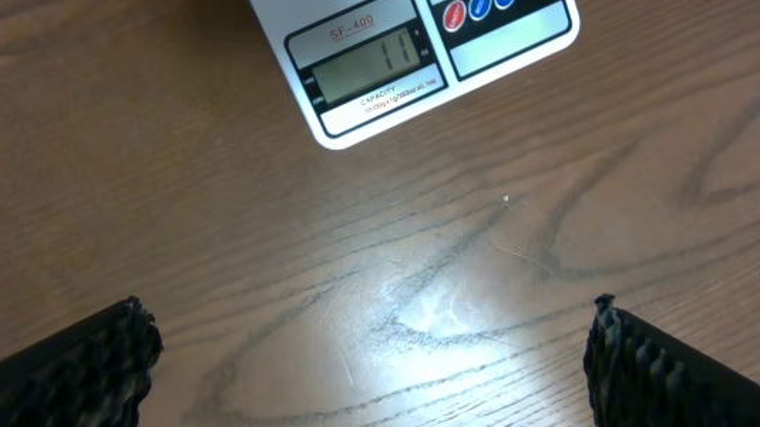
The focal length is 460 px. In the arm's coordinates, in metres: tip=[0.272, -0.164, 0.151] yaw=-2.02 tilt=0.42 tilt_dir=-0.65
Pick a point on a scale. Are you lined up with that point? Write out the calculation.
Scale: pixel (410, 4)
Going straight down, the gripper lands at: (347, 220)
Gap right in the picture ≈ 0.029 m
Gap up in the picture ≈ 0.110 m
Picture right, in the arm's axes = (cos(yaw), sin(yaw)) = (cos(-2.02), sin(-2.02)) = (-0.434, -0.901)
Picture up, in the arm's axes = (-sin(yaw), cos(yaw)) = (0.901, -0.434)
Move = gap right × picture right + gap up × picture up = 0.029 × (-0.434, -0.901) + 0.110 × (0.901, -0.434) = (0.087, -0.074) m
Target = tip + move = (0.272, -0.164) + (0.087, -0.074) = (0.359, -0.238) m
Length of the move = √(0.087² + (-0.074)²) = 0.114 m
Lined up (within 0.02 m)? 0.114 ≥ 0.02, so no
